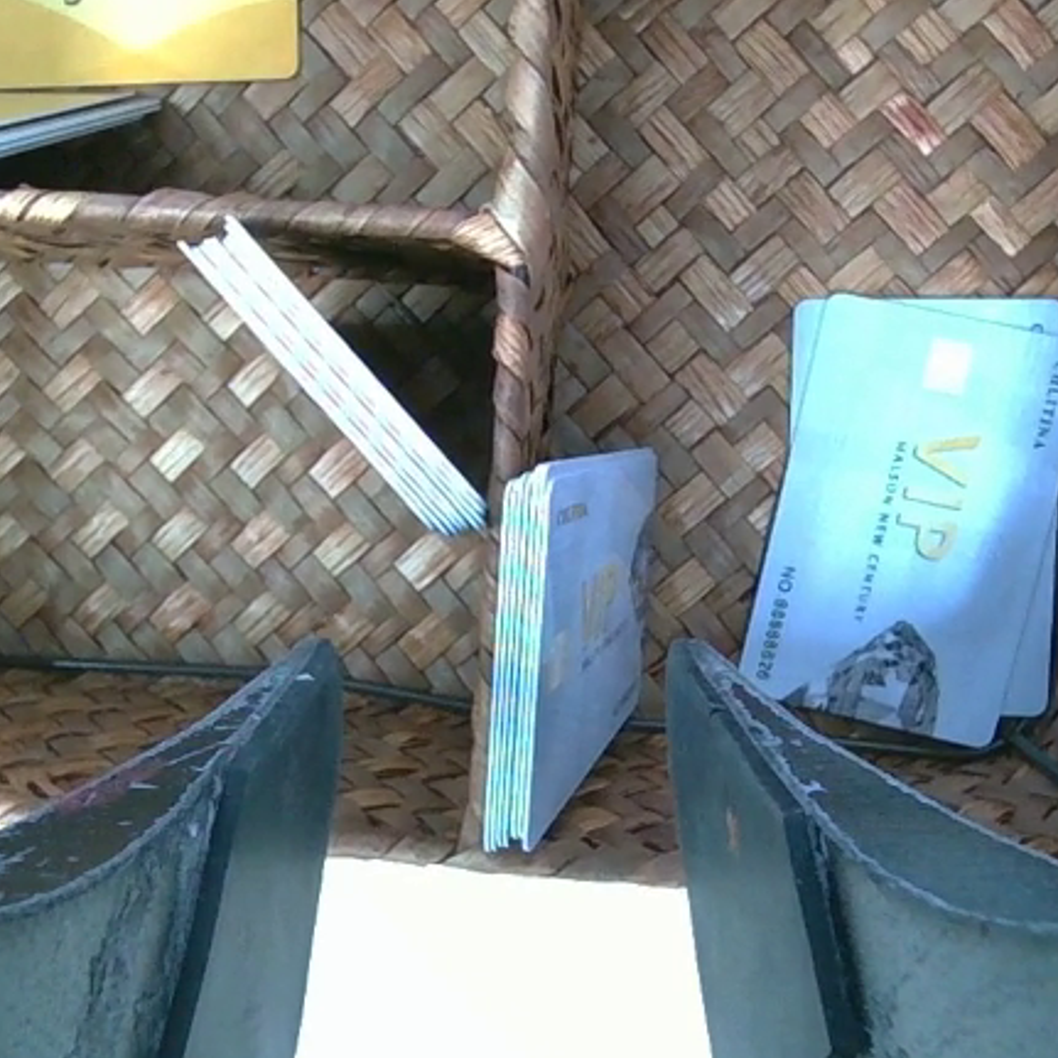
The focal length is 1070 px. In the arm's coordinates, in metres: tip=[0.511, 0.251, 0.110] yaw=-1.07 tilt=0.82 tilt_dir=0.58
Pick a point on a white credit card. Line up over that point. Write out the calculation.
White credit card: at (946, 393)
Spot straight below the gripper: (502, 659)
Offset right in the image ~ 0.083 m
Offset up in the image ~ 0.043 m
Image right, in the arm's axes = (cos(yaw), sin(yaw)) = (cos(-1.07), sin(-1.07)) = (0.480, -0.877)
Image up, in the arm's axes = (-sin(yaw), cos(yaw)) = (0.877, 0.480)
Move = offset right * image right + offset up * image up = 0.083 * (0.480, -0.877) + 0.043 * (0.877, 0.480) = (0.078, -0.052) m
Goal = tip + move = (0.511, 0.251) + (0.078, -0.052) = (0.589, 0.199) m
Distance to move = sqrt(0.078**2 + (-0.052)**2) = 0.094 m
Lined up to begin with (within 0.02 m)? 0.094 >= 0.02, so no
